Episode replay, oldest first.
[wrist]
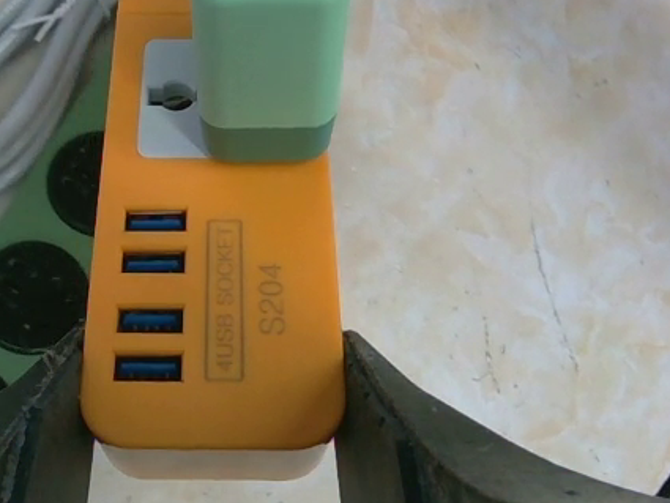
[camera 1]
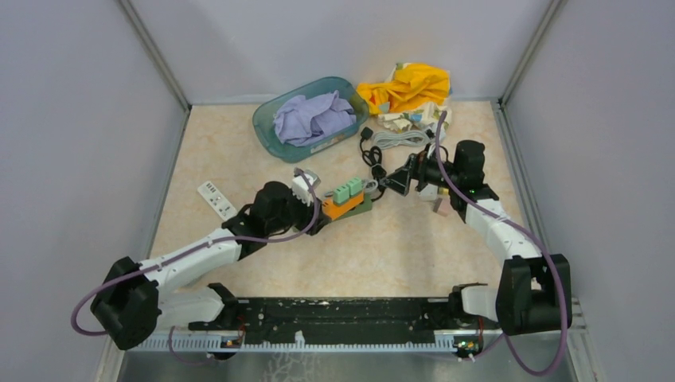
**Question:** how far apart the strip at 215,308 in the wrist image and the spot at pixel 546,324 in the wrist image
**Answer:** Roughly 22.0 centimetres.

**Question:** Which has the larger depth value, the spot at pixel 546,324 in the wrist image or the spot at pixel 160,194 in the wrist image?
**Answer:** I'd go with the spot at pixel 546,324 in the wrist image.

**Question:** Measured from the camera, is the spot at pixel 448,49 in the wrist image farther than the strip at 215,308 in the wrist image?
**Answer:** Yep

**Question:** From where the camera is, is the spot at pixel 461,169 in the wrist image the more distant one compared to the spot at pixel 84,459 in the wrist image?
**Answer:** Yep

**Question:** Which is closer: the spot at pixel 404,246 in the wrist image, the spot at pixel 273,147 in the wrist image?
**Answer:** The spot at pixel 273,147 in the wrist image is closer.

